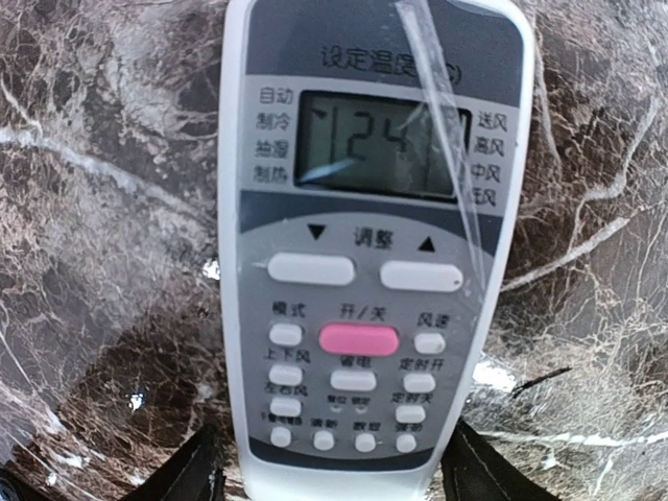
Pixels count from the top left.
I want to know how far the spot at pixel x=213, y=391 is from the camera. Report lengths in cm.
9.2 cm.
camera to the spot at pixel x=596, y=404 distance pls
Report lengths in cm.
I'd estimate 9.2 cm.
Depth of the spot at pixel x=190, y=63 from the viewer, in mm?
Roughly 64 mm from the viewpoint.
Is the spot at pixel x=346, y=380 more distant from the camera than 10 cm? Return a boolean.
false
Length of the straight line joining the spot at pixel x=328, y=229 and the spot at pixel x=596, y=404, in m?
That's roughly 0.114 m.
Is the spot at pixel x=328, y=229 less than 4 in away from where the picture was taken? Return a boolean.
true
